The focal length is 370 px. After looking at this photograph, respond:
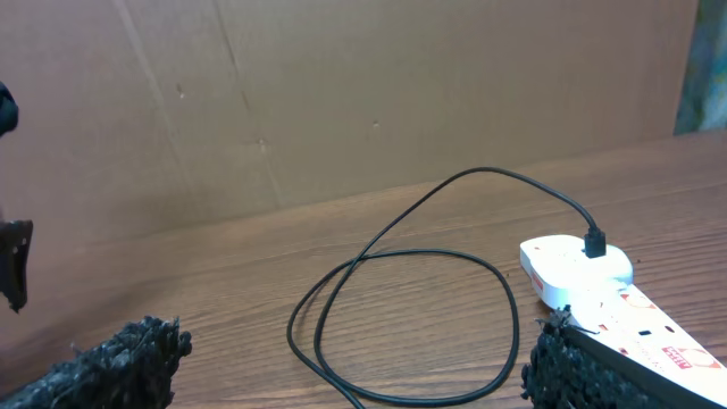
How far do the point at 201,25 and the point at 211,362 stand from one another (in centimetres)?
46.7

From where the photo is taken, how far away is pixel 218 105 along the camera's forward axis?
1.932ft

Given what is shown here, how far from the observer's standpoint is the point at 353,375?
0.31 metres

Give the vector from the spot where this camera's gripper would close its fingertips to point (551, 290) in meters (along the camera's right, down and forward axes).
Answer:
(0.153, 0.035, 0.198)

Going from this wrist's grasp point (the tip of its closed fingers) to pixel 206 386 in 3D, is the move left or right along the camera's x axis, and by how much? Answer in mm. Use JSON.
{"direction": "left", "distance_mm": 139}

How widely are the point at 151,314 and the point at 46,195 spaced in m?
0.40

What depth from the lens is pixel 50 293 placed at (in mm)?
552

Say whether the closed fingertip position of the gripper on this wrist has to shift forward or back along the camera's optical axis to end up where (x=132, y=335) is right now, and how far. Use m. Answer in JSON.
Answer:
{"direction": "back", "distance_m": 0.017}

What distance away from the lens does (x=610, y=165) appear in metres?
0.55

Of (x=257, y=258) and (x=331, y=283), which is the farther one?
(x=257, y=258)

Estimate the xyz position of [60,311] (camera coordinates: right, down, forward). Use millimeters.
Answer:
(-409, 149, 498)

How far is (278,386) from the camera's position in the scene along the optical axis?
0.31 metres

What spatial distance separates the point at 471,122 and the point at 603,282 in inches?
14.72

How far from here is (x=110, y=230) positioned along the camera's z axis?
0.68 meters

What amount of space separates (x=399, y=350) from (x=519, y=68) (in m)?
0.47

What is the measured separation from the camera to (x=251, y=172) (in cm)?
63.5

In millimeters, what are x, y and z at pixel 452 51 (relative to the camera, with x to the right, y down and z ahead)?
(140, -229, 555)

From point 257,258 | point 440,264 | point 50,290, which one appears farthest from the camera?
point 50,290

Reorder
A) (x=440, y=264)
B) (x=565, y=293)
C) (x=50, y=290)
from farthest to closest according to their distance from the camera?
(x=50, y=290)
(x=440, y=264)
(x=565, y=293)

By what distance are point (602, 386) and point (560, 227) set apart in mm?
413

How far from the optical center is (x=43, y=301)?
53.5 centimetres

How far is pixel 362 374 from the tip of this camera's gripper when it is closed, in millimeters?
240

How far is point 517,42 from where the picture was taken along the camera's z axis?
1.802 ft

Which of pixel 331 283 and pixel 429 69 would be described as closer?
pixel 331 283

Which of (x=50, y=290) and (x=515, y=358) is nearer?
(x=515, y=358)

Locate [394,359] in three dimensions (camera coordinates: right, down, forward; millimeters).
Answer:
(30, 134, 315)

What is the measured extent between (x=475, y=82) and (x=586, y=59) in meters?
0.17
